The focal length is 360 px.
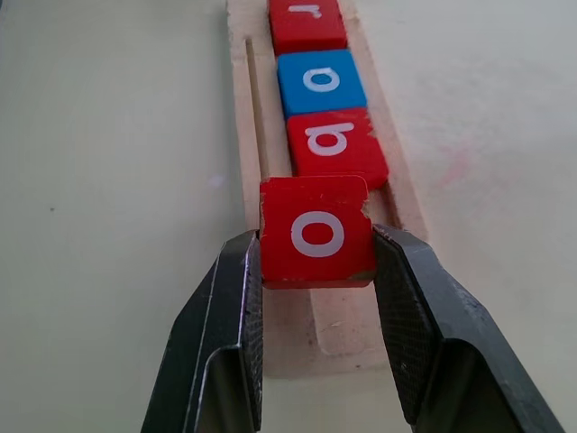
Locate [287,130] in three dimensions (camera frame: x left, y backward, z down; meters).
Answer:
(-0.001, -0.136, -0.033)

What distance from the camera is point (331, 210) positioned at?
9.9 centimetres

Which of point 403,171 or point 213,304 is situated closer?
point 213,304

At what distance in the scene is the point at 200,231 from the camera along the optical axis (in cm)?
12.5

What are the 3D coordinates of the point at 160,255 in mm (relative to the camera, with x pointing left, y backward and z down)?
(42, -121, 14)

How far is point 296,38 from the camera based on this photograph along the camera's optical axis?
15.1 centimetres

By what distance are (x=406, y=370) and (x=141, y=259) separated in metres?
0.090

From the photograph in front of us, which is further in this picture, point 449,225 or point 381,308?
point 449,225

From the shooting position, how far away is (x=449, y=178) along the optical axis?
0.137 meters

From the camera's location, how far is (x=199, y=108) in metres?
0.147

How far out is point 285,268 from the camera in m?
0.092

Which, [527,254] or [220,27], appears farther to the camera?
[220,27]

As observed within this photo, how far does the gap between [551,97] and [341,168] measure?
109 mm

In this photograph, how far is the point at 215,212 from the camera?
128mm

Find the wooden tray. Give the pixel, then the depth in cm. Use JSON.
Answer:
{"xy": [246, 107], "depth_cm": 14.1}

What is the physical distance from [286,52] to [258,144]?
1.93 inches

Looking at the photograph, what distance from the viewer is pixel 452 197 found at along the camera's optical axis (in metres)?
0.133

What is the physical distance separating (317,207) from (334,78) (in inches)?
2.68
